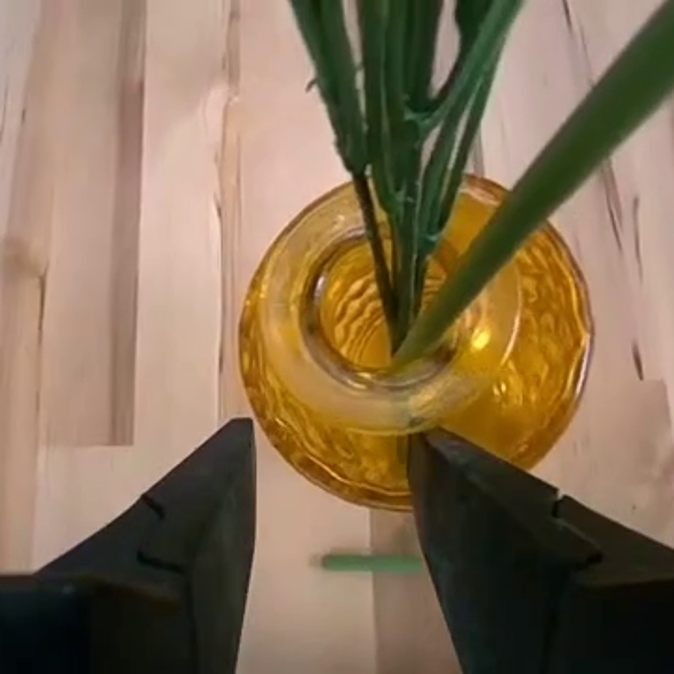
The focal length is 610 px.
Would you say the yellow vase at 527,375 is left or right of the gripper? Right
Does pointing the jaws straight at the yellow vase at 527,375 require an upward or a downward shift in the gripper camera image? Up
